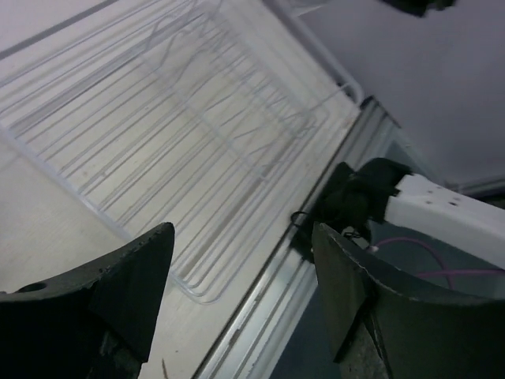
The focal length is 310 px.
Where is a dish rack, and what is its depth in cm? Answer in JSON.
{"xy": [156, 118], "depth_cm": 44.5}
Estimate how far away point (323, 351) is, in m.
0.480
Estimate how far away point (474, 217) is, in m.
0.352
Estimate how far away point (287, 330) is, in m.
0.459
